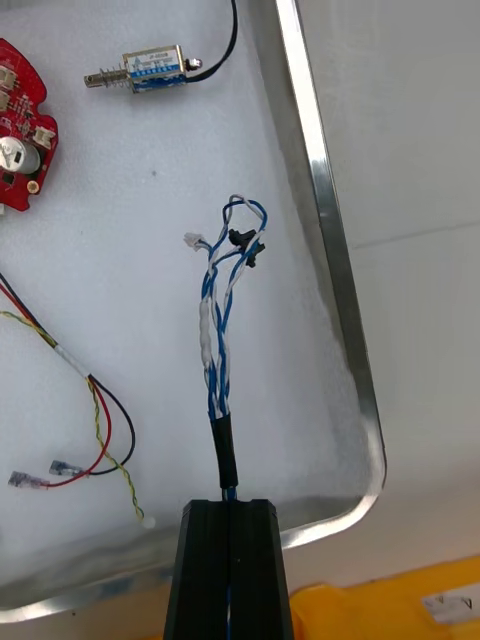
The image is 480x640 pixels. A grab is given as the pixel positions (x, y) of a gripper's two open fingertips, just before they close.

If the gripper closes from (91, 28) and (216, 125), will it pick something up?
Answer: Yes

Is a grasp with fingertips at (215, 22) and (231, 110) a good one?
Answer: No

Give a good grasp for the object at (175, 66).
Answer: [[152, 38], [161, 111]]

